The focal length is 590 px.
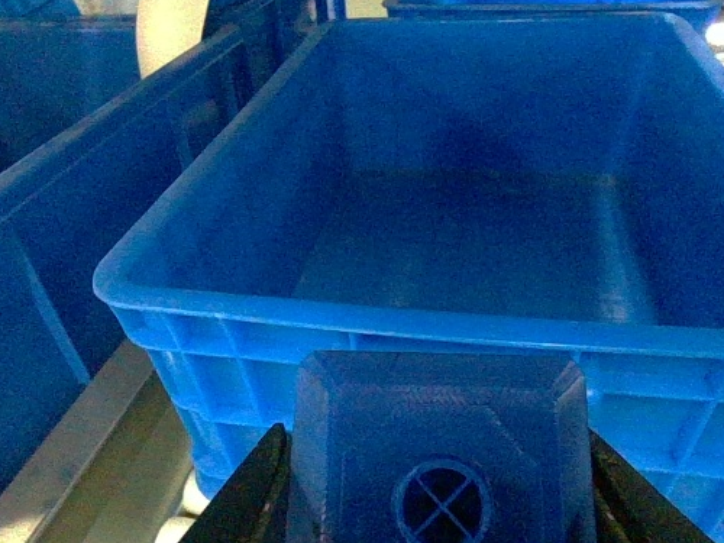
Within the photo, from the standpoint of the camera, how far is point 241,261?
0.388 metres

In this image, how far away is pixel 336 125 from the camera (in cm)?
60.5

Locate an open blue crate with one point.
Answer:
(411,309)

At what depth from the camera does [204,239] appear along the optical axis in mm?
340

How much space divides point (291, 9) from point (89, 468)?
638 millimetres

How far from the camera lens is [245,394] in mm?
277

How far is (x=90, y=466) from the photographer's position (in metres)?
0.367

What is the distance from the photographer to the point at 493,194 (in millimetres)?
596

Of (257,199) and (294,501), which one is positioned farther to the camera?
(257,199)

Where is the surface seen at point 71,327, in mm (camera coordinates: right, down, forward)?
(-199, 39, 406)

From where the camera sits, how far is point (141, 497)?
371 millimetres

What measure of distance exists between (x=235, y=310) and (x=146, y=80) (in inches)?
12.72

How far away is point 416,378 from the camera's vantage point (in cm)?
7.7

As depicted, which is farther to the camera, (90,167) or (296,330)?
(90,167)

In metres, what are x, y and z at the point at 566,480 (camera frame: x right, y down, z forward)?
(0.026, 0.026, 0.072)

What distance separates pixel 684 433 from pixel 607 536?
192 mm

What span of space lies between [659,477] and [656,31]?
422 millimetres

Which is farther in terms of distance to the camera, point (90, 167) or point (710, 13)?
point (710, 13)
